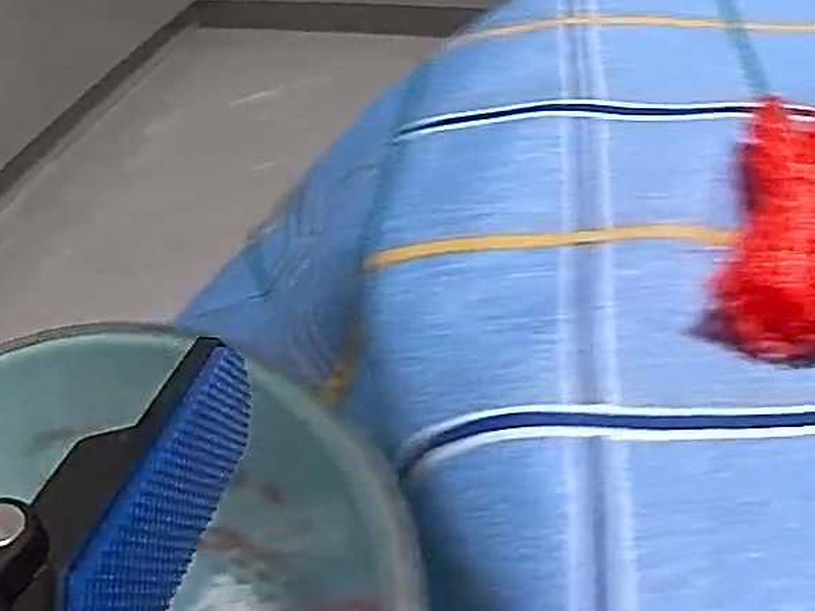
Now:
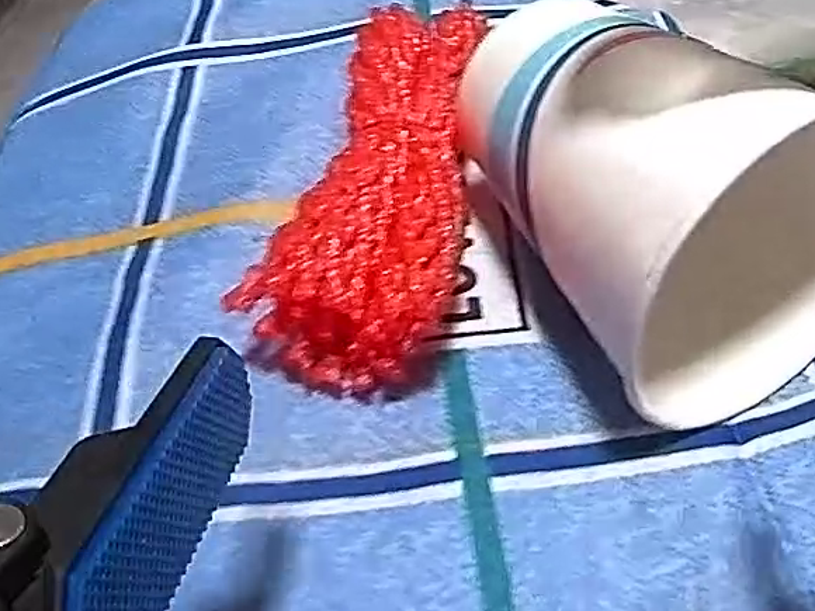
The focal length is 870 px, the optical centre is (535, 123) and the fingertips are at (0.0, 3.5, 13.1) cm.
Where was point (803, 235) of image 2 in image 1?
out of view
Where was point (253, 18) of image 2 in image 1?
[626, 87]
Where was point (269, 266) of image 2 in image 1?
[741, 268]
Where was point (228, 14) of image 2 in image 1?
[602, 80]
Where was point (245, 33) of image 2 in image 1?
[622, 97]
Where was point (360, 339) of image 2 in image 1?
[799, 323]
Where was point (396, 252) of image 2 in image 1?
out of view
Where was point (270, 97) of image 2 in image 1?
[662, 149]
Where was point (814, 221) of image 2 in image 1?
out of view
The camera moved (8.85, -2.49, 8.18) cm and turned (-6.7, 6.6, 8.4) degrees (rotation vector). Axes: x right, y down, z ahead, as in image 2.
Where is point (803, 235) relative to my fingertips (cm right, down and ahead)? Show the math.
Match in image 1: out of view, so can't triangulate
Depth ≈ 16.5 cm
Right of the camera ≈ 5.3 cm
Down from the camera ≈ 2.2 cm
From the fingertips = (right, down, depth) - fingertips = (5.3, 2.2, 16.5) - (0.0, 3.5, 13.1) = (5.3, -1.3, 3.4) cm
Would closing now pinch that exact spot? no
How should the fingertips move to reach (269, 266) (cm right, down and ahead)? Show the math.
Match in image 1: (741, 268)
Lens distortion: small
With the camera's turn undone = (741, 268) rotated by (6.7, -6.6, -8.4) degrees = (647, 140)
Parallax in x = 647 - 269 = 378 px
Pixels from centre = 647 - 535 = 112 px
Depth = (focal length · move right - pixels from centre · move ahead) / parallax = (870 · 8.85 - 112 · 8.18) / 378 = (7699.5 - 916.16) / 378 = 6783.34 / 378 = 17.9 cm
Right of the camera ≈ -5.7 cm
Down from the camera ≈ 3.1 cm
From the fingertips = (right, down, depth) - fingertips = (-5.7, 3.1, 17.9) - (0.0, 3.5, 13.1) = (-5.7, -0.4, 4.8) cm
Would closing now pinch that exact spot? no
